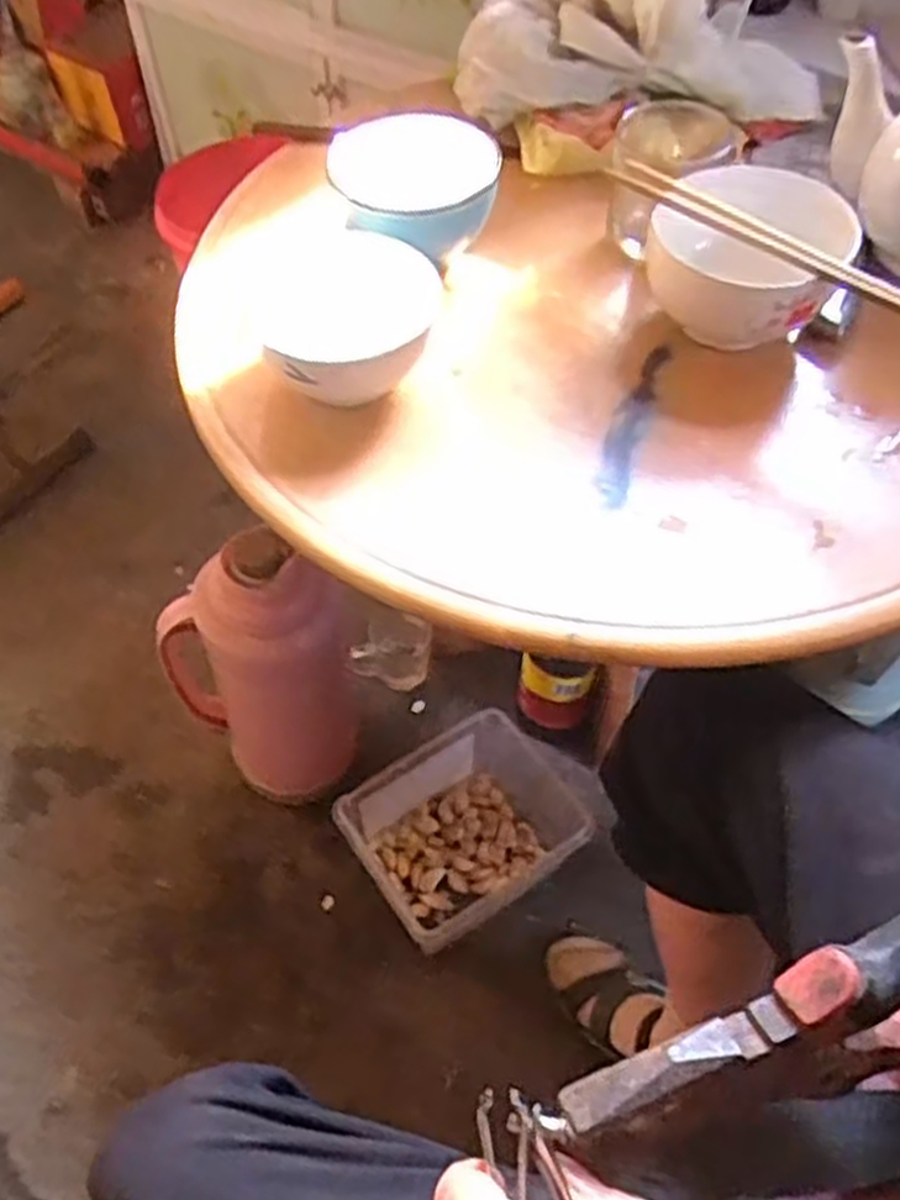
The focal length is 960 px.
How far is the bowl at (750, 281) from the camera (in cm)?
63.7
